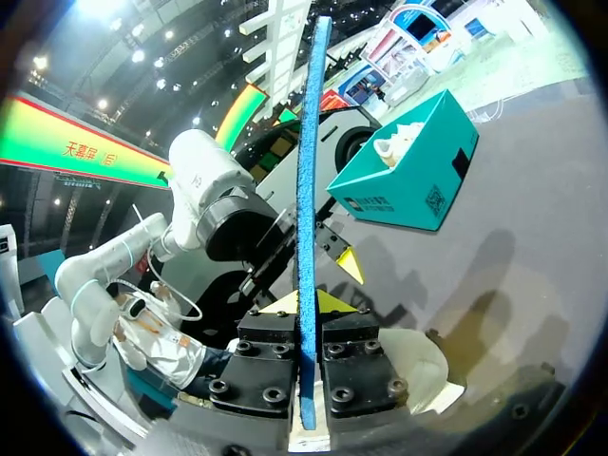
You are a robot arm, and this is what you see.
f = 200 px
Distance from camera: which is greater, the point at <383, 210> or the point at <380, 109>? Use a full sentence.
Of the point at <383, 210> and the point at <380, 109>, the more remote from the camera is the point at <380, 109>.
Distance from camera: which is greater, the point at <256, 108> or the point at <380, 252>? Use a full sentence.
Of the point at <256, 108> and the point at <380, 252>, the more remote from the camera is the point at <256, 108>.
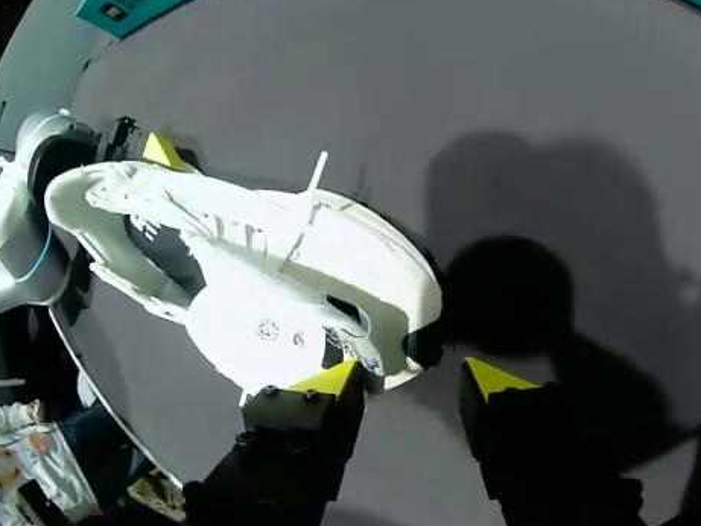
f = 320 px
Distance from camera: which is greater, the point at <348, 15> or the point at <219, 93>? Use a full sentence.
Of the point at <348, 15> and the point at <219, 93>, the more remote from the camera is the point at <219, 93>.
Distance from camera: which is greater, the point at <257, 164> or the point at <548, 221>? Use a full sentence.
Of the point at <257, 164> and the point at <548, 221>, the more remote from the camera is the point at <257, 164>.
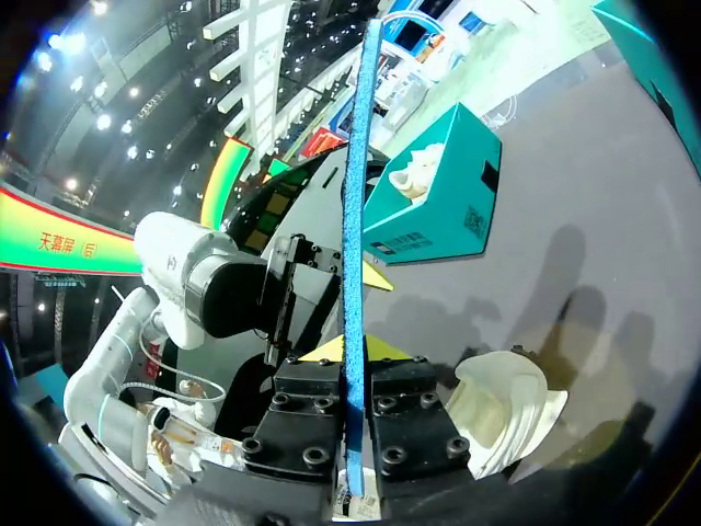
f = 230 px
Distance from camera: which is greater, the point at <539, 272> or the point at <240, 215>? Use a full sentence.
Of the point at <539, 272> and the point at <240, 215>, the more remote from the camera is the point at <240, 215>.
Distance from camera: which is greater, the point at <421, 385> or the point at <489, 361>? Use a full sentence.
Of the point at <421, 385> and the point at <489, 361>, the more remote from the camera is the point at <489, 361>.
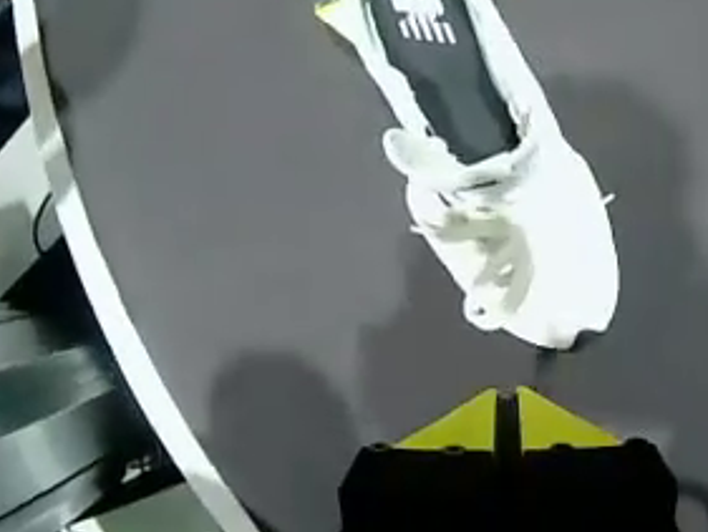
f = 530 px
Distance from camera: which is greater, the point at <631, 286> or the point at <316, 245>? Use a full sentence.
Of the point at <631, 286> and the point at <316, 245>, the more remote from the camera is the point at <316, 245>.
Distance from camera: which is greater, the point at <348, 104> or the point at <124, 417>? Use a full sentence.
Of the point at <348, 104> and the point at <124, 417>, the more remote from the camera is the point at <124, 417>.
